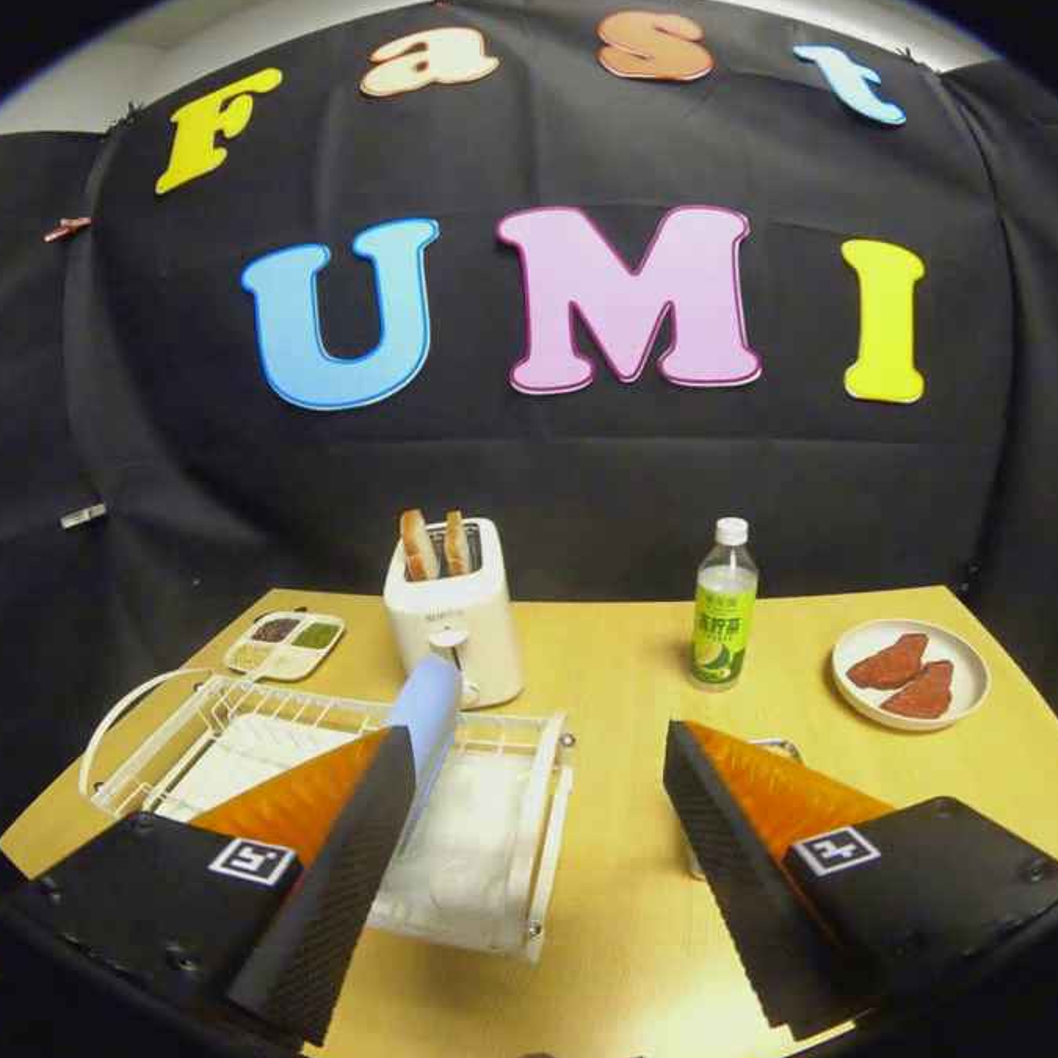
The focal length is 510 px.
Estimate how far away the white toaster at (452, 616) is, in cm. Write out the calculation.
Actual span ≈ 11.4 cm
Opposite edges: (392, 627), (509, 606)
Span in the image = √((509 − 392)² + (627 − 606)²) = 119 px
Distance = focal length × actual span ÷ span in the image = 510 × 11.4 ÷ 119 = 48.9 cm
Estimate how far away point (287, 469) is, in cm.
73.3
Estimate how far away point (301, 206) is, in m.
0.56
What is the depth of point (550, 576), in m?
0.79
